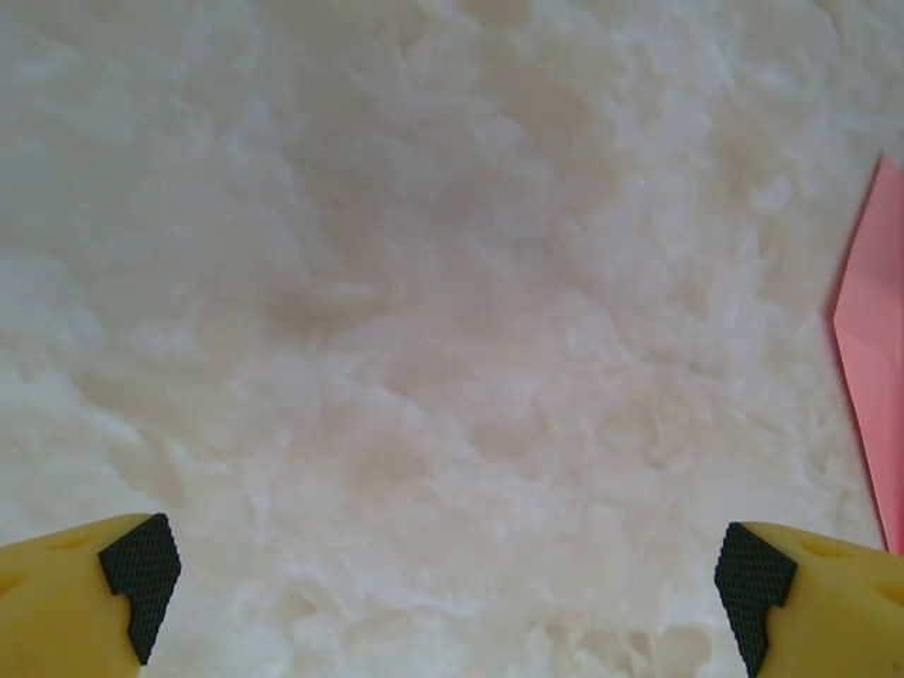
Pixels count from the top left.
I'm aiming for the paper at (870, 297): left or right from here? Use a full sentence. Relative to my fingers, the paper at (870, 297) is on my right.
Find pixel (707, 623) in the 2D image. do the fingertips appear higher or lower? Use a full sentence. In the 2D image, the fingertips appear higher than pixel (707, 623).
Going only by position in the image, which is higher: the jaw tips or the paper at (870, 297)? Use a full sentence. In the image, the paper at (870, 297) appears higher than the jaw tips.
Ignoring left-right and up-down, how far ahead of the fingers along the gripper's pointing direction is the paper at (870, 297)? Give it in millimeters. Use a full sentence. The axial distance from the jaws to the paper at (870, 297) is 178 millimeters.
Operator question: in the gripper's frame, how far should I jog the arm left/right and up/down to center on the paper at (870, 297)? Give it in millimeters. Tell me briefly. You'd move 202 millimeters right and 23 millimeters down.
